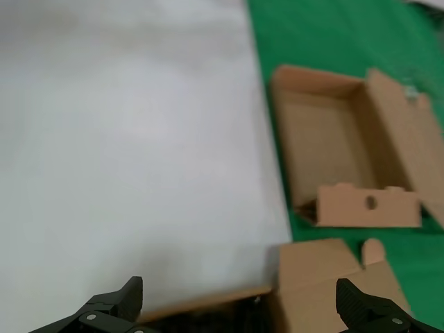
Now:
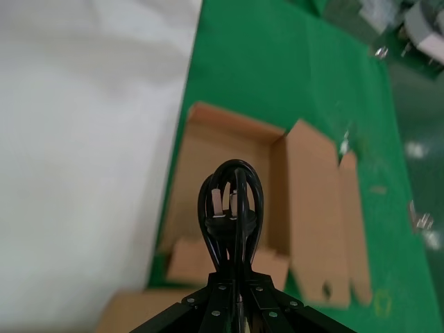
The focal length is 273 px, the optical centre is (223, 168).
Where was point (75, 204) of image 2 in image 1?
[206, 175]
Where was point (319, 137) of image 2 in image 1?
[392, 81]
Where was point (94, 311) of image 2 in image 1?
[256, 271]
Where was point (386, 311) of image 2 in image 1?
out of view
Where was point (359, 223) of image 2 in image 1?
out of view
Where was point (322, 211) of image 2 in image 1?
[419, 149]
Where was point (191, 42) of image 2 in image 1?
[247, 16]
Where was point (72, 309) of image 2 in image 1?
[238, 271]
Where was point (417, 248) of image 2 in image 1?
out of view
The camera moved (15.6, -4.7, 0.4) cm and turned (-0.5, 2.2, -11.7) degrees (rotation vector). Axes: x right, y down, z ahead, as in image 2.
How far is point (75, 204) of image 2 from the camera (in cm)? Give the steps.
In image 1: (206, 175)
Lens distortion: small
Corrected for the turn = (206, 175) rotated by (0.5, -2.2, 11.7) degrees = (195, 168)
Parallax in x = 195 − 75 = 120 px
Pixels from centre = 195 − 223 = -28 px
Depth = (focal length × move right − pixels from centre × move ahead) ÷ parallax = (273 × 15.6 − (-28) × 0.4) ÷ 120 = (4258.8 − (-11.2)) ÷ 120 = 4270 ÷ 120 = 35.6 cm
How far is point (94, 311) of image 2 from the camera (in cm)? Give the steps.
In image 1: (256, 271)
Lens distortion: small
Corrected for the turn = (256, 271) rotated by (0.5, -2.2, 11.7) degrees = (224, 272)
Parallax in x = 224 − 94 = 130 px
Pixels from centre = 224 − 223 = 1 px
Depth = (focal length × move right − pixels from centre × move ahead) ÷ parallax = (273 × 15.6 − 1 × 0.4) ÷ 130 = (4258.8 − 0.4) ÷ 130 = 4258.4 ÷ 130 = 32.8 cm
